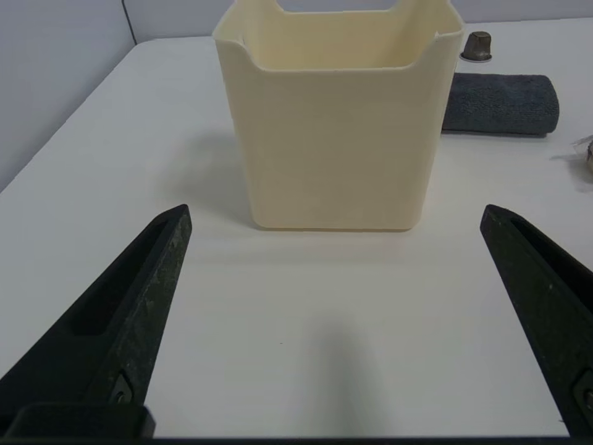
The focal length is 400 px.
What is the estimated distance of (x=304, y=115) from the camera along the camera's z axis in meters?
0.204

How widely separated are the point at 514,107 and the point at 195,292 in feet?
0.944

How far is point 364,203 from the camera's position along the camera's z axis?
24.6 centimetres

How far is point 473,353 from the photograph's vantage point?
19.7cm

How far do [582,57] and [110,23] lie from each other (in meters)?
0.589

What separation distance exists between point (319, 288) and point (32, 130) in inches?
12.62

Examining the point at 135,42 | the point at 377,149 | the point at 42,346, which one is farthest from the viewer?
the point at 135,42

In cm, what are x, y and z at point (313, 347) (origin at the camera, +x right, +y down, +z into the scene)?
(0.9, 6.5, 20.7)

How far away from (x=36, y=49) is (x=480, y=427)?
1.535ft

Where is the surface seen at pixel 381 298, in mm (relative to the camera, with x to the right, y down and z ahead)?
(49, 43, 226)

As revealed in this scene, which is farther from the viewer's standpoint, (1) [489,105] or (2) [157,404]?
(1) [489,105]

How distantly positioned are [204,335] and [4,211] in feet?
0.682

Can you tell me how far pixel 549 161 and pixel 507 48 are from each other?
0.836ft

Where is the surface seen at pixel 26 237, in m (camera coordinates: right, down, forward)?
(-0.192, 0.010, 0.284)

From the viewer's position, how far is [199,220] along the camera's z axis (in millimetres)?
286

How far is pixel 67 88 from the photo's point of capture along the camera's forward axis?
17.00 inches

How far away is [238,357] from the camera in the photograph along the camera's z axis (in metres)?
0.206

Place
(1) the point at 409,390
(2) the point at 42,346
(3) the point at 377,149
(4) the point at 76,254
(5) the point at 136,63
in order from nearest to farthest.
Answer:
(2) the point at 42,346 → (1) the point at 409,390 → (3) the point at 377,149 → (4) the point at 76,254 → (5) the point at 136,63

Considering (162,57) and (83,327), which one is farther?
(162,57)

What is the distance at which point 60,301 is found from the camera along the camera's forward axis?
0.239 m

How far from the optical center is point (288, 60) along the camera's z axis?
274 mm

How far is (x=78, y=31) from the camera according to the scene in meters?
0.453

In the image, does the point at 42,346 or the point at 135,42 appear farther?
the point at 135,42
